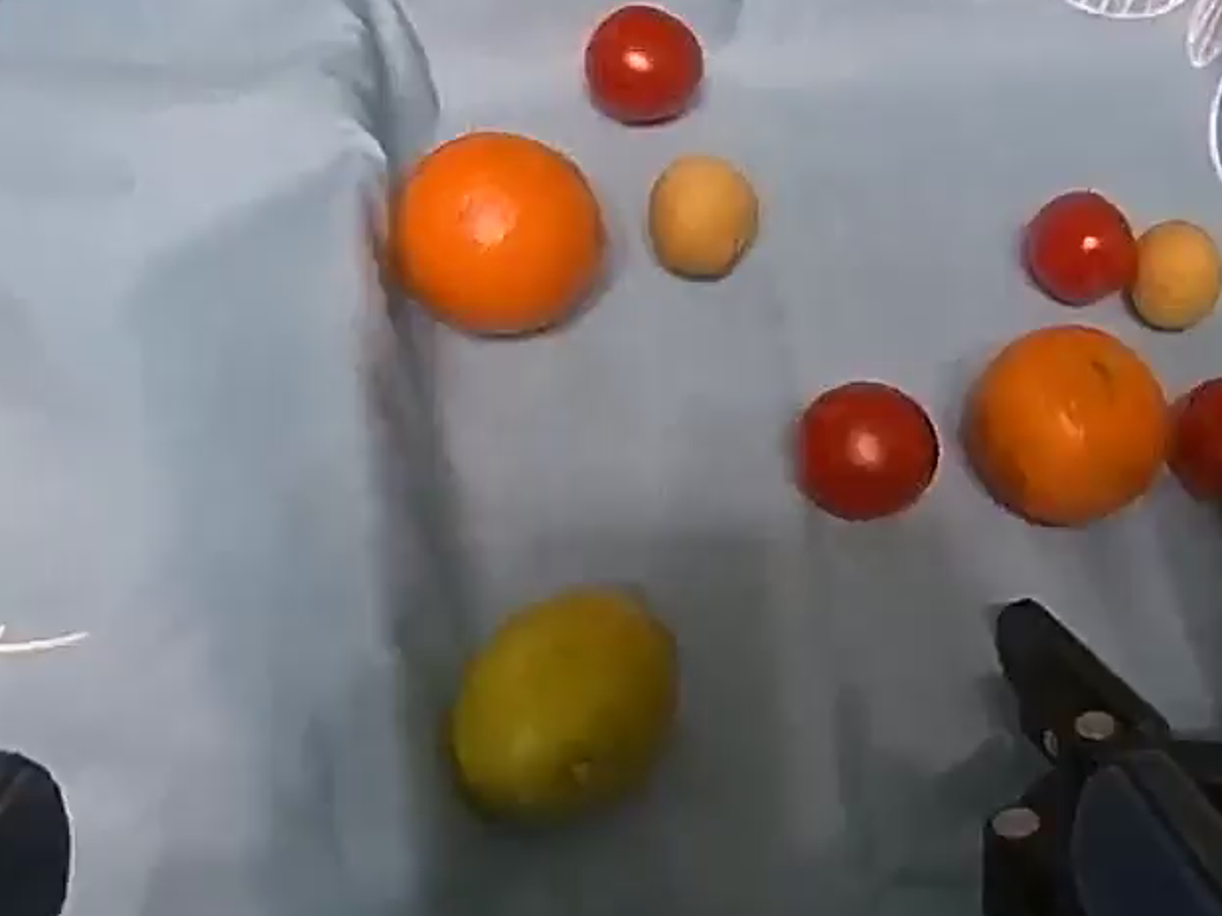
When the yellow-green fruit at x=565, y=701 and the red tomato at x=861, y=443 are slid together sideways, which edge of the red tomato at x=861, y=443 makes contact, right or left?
Left.

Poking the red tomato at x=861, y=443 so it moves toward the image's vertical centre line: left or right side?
Right.

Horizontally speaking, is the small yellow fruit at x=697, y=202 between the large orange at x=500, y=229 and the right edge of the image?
Yes.

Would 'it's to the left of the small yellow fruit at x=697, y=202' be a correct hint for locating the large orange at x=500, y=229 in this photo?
Yes.

